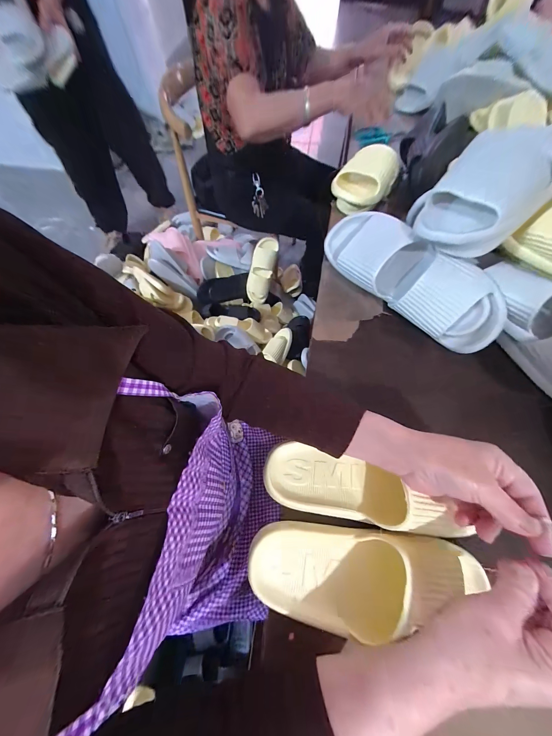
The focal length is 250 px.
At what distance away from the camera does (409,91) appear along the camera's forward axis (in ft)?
2.289

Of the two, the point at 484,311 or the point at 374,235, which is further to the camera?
the point at 374,235

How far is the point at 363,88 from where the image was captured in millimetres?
638

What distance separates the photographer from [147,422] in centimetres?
20.5

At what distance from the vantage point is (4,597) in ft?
0.387

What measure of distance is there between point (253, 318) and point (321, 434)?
0.877 m

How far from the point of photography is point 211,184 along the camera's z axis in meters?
1.011

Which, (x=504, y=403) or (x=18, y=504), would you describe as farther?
(x=504, y=403)

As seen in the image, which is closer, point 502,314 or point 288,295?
point 502,314

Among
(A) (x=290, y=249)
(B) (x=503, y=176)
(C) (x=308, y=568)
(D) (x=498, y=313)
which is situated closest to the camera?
(C) (x=308, y=568)

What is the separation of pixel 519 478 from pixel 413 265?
0.322 metres

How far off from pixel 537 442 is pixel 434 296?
10.94 inches

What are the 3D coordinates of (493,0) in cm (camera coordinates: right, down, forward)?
(62.8, -106.2, 73.1)

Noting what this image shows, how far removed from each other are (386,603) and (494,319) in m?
0.394

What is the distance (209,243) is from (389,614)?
52.79 inches

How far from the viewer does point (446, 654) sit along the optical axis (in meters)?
0.189

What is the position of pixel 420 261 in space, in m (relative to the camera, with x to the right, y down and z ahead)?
(0.232, -0.171, 0.406)

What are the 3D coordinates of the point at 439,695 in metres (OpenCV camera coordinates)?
(0.117, 0.235, 0.182)

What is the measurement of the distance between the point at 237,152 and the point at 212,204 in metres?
0.273

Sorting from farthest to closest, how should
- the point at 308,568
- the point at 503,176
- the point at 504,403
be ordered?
1. the point at 504,403
2. the point at 503,176
3. the point at 308,568

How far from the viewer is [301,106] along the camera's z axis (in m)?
0.614

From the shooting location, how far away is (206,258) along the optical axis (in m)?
1.180

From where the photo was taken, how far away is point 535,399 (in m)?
0.396
